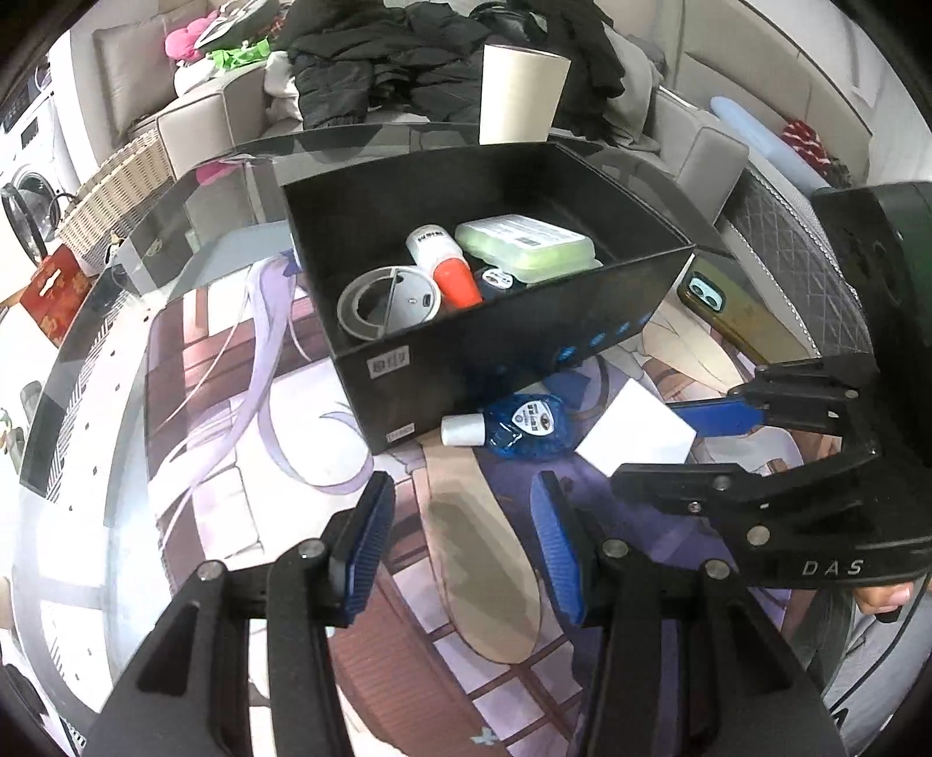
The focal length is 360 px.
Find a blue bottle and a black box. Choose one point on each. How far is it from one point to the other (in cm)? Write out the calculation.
Blue bottle: at (522, 427), depth ~ 15.5 cm
Black box: at (354, 216), depth ~ 17.4 cm
Difference in the image plane ~ 14.0 cm
Depth difference = 17.4 - 15.5 = 1.9 cm
Total distance = sqrt(difference in the image plane**2 + depth difference**2) = sqrt(14.0**2 + 1.9**2) = 14.1 cm
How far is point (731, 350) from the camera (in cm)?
21.1
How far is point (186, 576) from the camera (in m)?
0.109
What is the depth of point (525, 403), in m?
0.161
